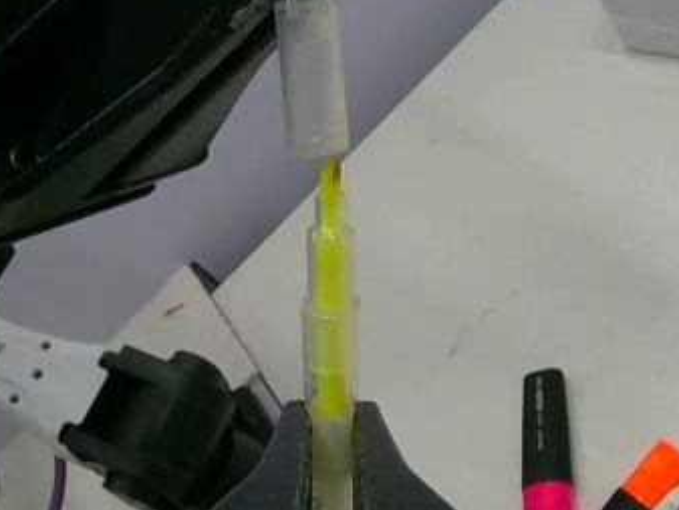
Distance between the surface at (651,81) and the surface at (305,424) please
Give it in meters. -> 0.504 m
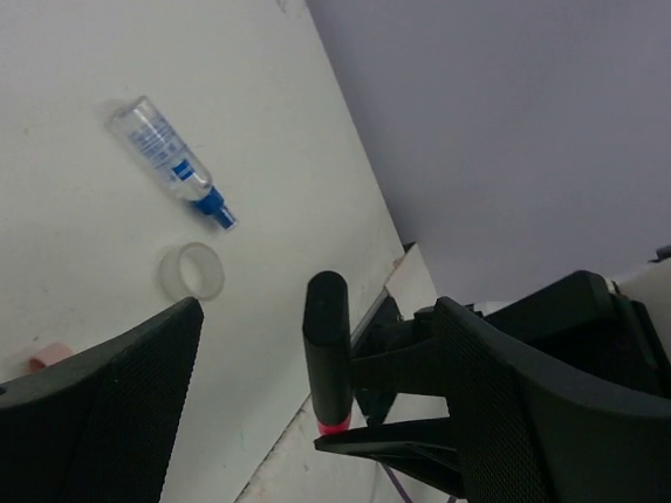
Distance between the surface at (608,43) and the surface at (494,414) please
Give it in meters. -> 0.739 m
